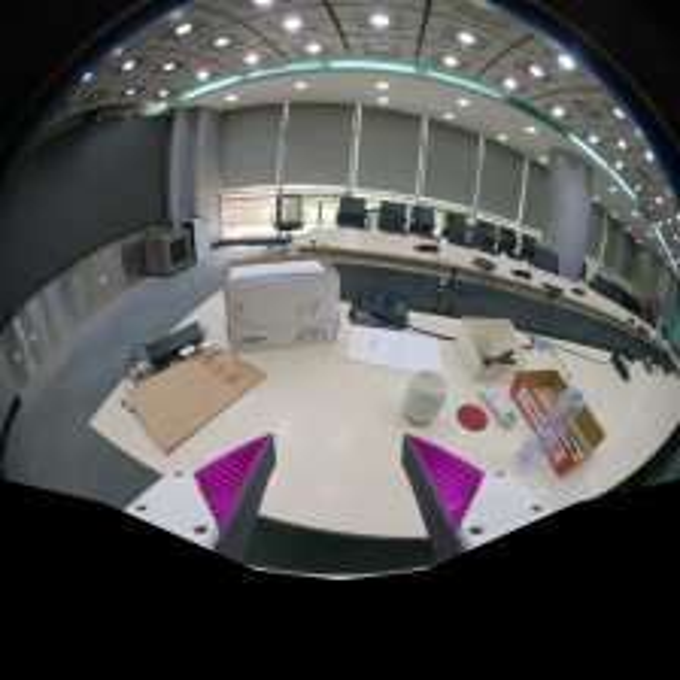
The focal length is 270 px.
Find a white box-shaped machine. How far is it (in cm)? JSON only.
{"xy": [280, 302], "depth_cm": 69.0}
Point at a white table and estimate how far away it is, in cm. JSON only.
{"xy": [320, 411], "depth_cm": 58.9}
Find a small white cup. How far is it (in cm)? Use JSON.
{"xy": [426, 399], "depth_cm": 52.5}
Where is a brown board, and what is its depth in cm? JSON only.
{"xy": [195, 396], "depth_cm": 57.4}
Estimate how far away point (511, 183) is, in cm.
426.2
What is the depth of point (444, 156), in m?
4.140
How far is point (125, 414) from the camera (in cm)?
47.7
